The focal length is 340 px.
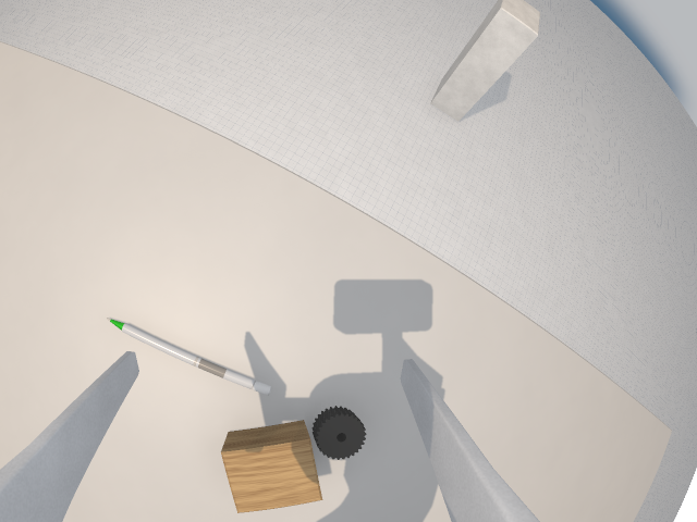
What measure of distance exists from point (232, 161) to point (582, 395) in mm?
425

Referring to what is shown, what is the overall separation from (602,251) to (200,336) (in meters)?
2.021

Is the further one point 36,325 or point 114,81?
point 114,81

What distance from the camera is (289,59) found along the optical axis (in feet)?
4.213

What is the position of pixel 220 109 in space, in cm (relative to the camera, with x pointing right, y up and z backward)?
(-49.1, 60.5, -117.6)

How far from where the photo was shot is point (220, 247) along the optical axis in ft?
0.783

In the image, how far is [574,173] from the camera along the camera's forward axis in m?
1.570

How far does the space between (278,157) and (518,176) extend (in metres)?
1.105

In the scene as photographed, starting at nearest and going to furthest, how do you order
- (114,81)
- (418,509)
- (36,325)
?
1. (36,325)
2. (418,509)
3. (114,81)

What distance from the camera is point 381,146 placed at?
1299mm

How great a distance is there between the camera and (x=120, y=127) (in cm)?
23.3

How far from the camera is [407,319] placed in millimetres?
263

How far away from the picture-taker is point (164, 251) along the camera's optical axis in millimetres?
228

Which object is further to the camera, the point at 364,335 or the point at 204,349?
the point at 364,335

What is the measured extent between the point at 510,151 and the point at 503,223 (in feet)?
1.270

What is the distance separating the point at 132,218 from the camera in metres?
0.226

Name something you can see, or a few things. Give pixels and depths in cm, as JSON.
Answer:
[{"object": "block", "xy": [271, 467], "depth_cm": 18.1}, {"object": "gear", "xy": [334, 425], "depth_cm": 21.5}, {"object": "pen", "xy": [193, 359], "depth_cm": 21.4}]

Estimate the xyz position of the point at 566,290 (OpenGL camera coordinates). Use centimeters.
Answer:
(106.7, -14.2, -141.5)
